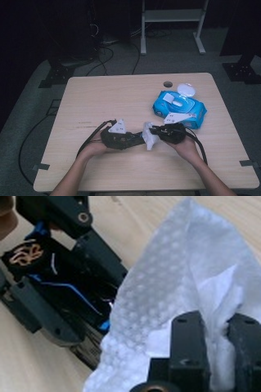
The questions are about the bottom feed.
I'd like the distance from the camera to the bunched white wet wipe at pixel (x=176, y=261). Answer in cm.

Approx. 12 centimetres.

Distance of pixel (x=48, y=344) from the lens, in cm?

Approx. 22 centimetres.

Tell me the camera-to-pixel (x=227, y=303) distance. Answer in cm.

Approx. 11 centimetres.

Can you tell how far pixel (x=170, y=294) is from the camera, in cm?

Approx. 12 centimetres.

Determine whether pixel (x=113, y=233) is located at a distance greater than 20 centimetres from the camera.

Yes.

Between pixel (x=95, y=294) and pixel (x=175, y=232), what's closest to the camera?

Pixel (x=175, y=232).

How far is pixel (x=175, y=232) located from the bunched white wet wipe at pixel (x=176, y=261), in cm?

Approx. 1 centimetre.

